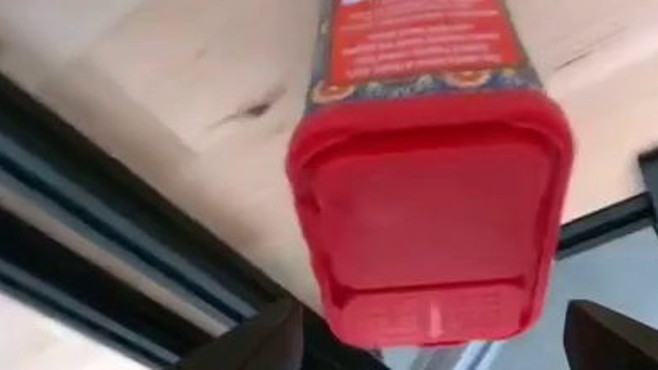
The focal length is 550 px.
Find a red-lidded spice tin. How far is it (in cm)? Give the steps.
Position in the image: (426, 179)
Opposite edges: (286, 155), (567, 125)
Size in pixels = sqrt((567 - 286)^2 + (155 - 125)^2) = 283 px
Real size: about 4.7 cm
Distance from the camera = focal length * real size / size in pixels = 550 * 4.7 / 283 = 9.1 cm
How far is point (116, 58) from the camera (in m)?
0.160
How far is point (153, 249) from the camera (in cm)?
20.2
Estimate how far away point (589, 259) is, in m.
0.241
